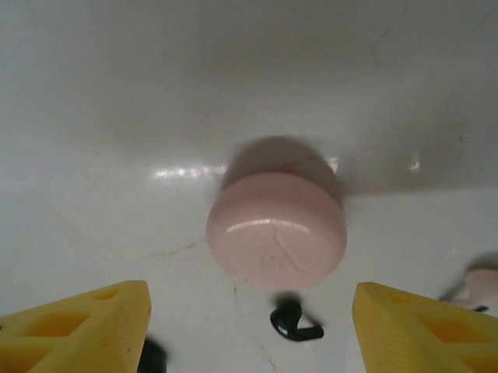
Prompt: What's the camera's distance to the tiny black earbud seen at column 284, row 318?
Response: 14.7 centimeters

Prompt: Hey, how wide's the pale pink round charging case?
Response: 4.8 centimeters

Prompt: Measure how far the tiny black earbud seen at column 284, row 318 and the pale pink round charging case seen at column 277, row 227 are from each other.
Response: 7.2 centimeters

